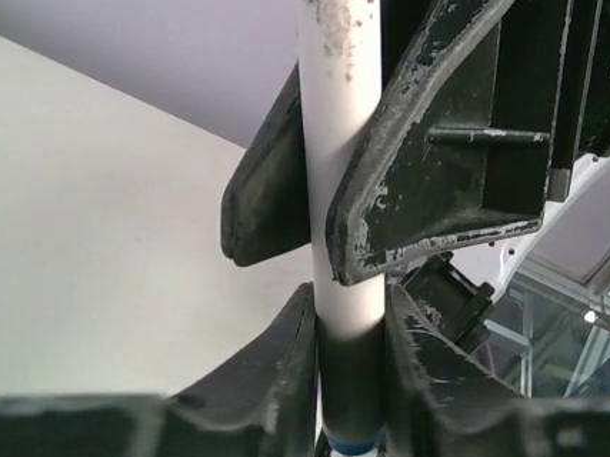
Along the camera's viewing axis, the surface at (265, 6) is seventy-three centimetres out.
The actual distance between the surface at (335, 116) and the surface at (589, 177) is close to forty-five centimetres.
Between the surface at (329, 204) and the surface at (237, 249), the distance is two centimetres.
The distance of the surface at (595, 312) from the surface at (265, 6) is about sixty-two centimetres.
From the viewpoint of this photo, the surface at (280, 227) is ten centimetres away.
